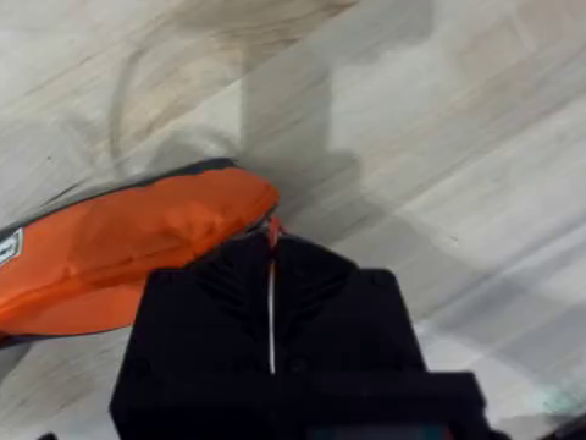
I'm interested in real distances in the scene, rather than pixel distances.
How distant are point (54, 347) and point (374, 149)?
0.277 m

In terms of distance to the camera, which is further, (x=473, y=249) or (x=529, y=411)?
(x=529, y=411)

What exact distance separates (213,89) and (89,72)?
81mm

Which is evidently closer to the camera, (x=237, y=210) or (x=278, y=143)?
(x=237, y=210)

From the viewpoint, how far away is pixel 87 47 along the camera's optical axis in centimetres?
28.2

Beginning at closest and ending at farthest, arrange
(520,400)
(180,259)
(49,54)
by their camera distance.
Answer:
(180,259) < (49,54) < (520,400)

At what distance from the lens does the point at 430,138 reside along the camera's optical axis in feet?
1.054

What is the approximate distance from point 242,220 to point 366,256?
125 millimetres

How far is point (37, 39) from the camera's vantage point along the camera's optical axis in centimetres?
27.7

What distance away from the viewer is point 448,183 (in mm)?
331

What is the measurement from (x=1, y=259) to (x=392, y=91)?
27.3 cm

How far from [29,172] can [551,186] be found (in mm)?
373

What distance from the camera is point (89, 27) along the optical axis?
0.279m

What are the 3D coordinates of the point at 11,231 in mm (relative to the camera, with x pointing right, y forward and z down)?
(-197, 302, 8)

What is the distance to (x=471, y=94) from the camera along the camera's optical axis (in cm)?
31.7

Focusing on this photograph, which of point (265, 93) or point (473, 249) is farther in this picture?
point (473, 249)

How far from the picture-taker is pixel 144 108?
0.294 m

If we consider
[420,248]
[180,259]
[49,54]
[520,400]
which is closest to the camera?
[180,259]

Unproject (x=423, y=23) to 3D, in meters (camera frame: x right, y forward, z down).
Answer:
(0.087, 0.302, -0.131)

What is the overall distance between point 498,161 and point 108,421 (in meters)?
0.354

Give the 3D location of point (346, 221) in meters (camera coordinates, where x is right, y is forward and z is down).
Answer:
(0.038, 0.329, 0.001)

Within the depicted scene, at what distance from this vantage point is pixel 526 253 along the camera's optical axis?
35.1 centimetres

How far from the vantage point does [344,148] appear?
0.316 meters
